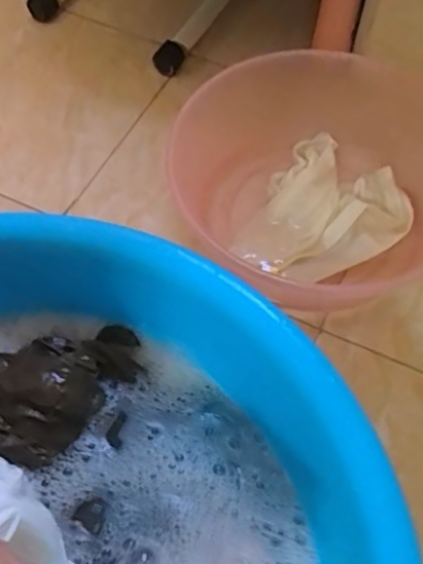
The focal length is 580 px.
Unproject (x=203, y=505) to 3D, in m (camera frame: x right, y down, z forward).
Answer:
(-0.006, 0.159, 0.401)

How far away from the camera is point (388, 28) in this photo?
26.90 inches

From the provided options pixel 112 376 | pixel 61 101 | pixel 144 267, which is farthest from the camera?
pixel 61 101

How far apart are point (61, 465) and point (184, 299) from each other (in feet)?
0.49

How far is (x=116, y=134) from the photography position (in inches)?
27.23

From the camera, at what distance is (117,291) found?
430 millimetres

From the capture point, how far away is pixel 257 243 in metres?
0.60

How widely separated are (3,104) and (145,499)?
52.2 cm

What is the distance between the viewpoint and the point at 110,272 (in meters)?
0.42

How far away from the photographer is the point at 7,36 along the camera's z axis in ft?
2.53

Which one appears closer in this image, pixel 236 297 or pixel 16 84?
pixel 236 297

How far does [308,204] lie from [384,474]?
32.4cm

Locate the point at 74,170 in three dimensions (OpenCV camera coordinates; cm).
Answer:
(-15.5, -12.6, 66.3)

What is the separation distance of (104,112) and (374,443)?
1.765 ft

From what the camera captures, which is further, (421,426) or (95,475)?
(421,426)

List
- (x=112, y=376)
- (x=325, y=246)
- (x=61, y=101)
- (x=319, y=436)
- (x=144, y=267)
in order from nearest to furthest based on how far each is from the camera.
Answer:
(x=319, y=436) → (x=144, y=267) → (x=112, y=376) → (x=325, y=246) → (x=61, y=101)

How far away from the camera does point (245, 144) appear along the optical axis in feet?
2.02

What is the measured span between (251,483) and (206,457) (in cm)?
3.7

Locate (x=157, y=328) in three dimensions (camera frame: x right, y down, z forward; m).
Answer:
(-0.041, 0.036, 0.442)

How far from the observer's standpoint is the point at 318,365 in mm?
361

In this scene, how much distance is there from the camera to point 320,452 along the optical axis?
1.192 feet

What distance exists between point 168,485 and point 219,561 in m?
0.06

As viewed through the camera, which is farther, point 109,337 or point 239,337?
point 109,337
